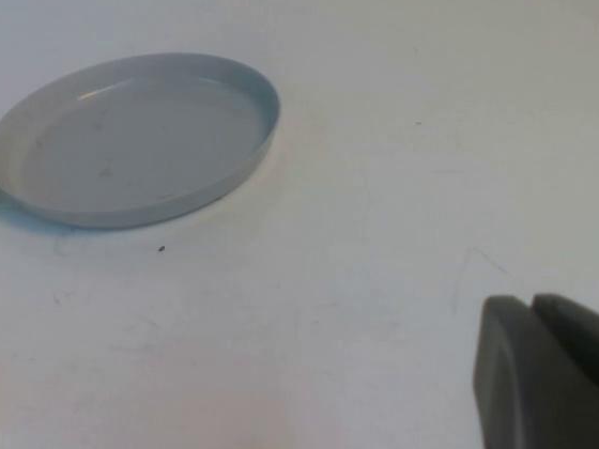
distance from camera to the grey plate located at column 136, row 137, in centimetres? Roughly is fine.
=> 43 centimetres, roughly.
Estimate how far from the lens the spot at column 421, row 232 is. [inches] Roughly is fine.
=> The spot at column 421, row 232 sits about 14 inches away.
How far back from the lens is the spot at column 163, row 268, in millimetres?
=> About 339 millimetres.
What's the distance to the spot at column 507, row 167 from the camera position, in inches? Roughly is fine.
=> It's roughly 15 inches from the lens.
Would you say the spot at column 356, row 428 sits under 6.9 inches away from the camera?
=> No.
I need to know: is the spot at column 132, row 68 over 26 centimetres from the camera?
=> Yes.
